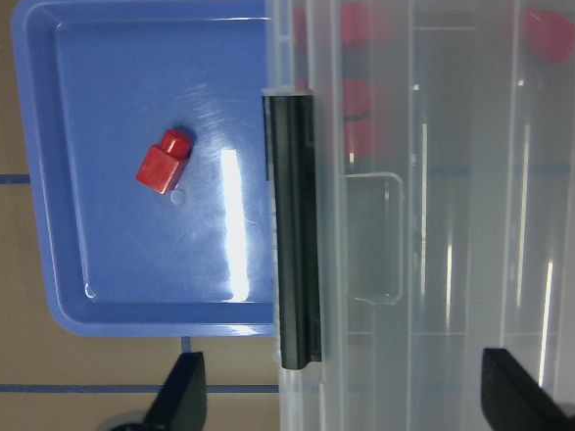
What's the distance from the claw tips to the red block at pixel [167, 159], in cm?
30.7 centimetres.

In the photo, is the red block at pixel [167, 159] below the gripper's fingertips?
No.

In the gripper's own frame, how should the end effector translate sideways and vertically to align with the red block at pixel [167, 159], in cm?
14.2 centimetres left; 6.3 centimetres up.

